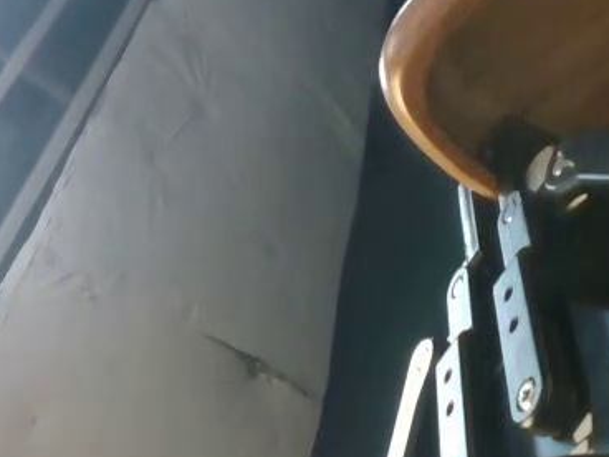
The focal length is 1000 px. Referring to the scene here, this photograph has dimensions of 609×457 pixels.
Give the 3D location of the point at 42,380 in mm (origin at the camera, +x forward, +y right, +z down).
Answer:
(1695, -429, 251)

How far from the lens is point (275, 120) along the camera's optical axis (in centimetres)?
267.8

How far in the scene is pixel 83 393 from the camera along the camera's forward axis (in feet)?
5.674

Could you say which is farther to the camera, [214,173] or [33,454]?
[214,173]

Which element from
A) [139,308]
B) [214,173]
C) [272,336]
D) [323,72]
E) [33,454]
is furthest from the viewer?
[323,72]

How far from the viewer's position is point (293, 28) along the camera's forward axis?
10.004 ft

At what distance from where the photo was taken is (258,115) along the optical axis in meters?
2.639

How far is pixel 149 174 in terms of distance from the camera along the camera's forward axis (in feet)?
7.220

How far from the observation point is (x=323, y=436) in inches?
81.38

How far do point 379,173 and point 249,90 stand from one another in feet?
1.330

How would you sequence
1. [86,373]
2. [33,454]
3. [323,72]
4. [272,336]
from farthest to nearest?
[323,72]
[272,336]
[86,373]
[33,454]

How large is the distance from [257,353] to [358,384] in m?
0.223

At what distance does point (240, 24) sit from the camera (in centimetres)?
285.6

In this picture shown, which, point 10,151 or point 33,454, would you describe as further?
point 10,151

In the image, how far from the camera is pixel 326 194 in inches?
103.68

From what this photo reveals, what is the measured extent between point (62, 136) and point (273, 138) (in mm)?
647

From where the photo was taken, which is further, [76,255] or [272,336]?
[272,336]

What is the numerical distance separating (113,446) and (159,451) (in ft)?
0.298

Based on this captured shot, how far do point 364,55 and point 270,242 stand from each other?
112.5 centimetres

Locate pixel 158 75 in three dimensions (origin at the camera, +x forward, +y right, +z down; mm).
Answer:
(2444, -338, -354)

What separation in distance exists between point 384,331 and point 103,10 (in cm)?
101.9

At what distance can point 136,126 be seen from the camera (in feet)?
7.449

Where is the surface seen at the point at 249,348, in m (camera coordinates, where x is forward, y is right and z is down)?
(2.072, -0.114, 0.246)
